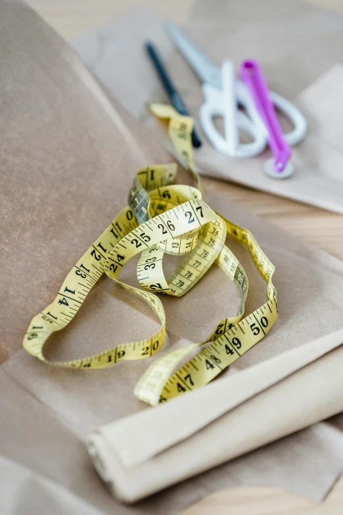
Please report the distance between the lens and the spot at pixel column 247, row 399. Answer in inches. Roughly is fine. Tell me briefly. Depth: 23 inches.
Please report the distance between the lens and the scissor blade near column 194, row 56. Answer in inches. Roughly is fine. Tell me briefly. Depth: 35 inches.
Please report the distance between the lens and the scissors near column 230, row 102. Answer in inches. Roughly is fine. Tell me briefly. Depth: 32 inches.
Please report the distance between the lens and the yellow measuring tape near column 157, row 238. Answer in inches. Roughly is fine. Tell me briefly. Depth: 27 inches.
